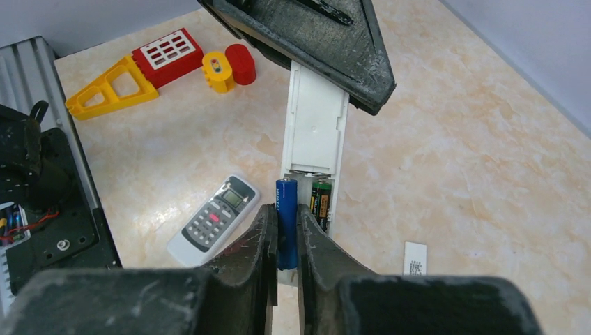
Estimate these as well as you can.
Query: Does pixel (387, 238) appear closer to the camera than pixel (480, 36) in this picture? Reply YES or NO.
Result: YES
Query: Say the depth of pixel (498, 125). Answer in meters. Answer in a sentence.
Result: I'd say 0.485 meters.
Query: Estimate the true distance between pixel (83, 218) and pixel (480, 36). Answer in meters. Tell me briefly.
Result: Roughly 0.749 meters in a straight line.
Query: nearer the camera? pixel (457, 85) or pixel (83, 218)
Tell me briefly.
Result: pixel (83, 218)
